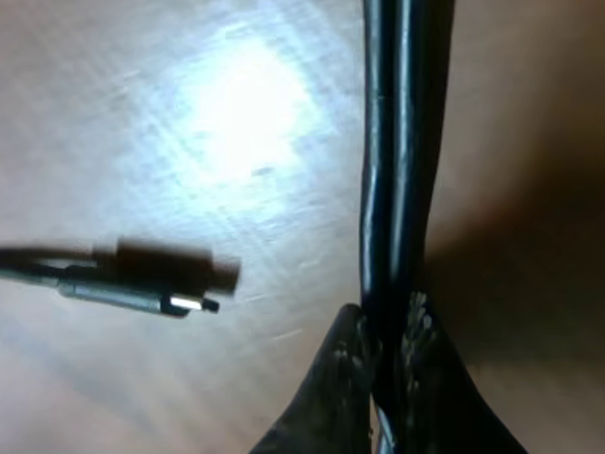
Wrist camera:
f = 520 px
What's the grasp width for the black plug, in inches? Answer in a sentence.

It measures about 0.5 inches.

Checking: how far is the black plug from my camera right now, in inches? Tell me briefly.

Looks like 4.3 inches.

